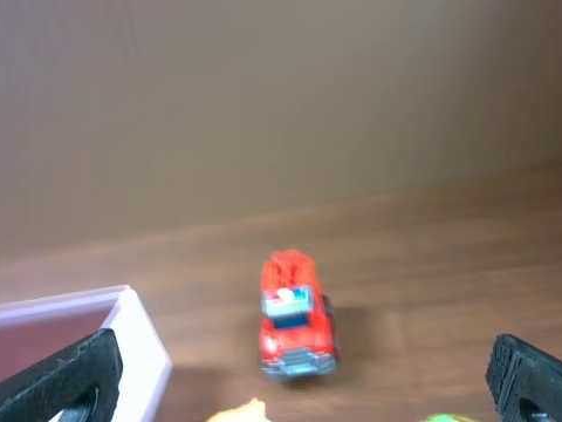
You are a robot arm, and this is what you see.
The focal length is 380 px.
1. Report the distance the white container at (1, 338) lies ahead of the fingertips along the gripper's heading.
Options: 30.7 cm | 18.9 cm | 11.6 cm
18.9 cm
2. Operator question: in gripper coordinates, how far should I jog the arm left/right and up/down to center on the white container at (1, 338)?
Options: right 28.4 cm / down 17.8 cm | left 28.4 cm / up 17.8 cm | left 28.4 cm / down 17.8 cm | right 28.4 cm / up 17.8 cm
left 28.4 cm / down 17.8 cm
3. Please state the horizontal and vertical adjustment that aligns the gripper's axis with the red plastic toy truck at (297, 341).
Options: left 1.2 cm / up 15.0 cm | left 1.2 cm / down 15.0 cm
left 1.2 cm / down 15.0 cm
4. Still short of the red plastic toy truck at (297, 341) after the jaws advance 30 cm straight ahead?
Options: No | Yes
No
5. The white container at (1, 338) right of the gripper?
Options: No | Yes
No
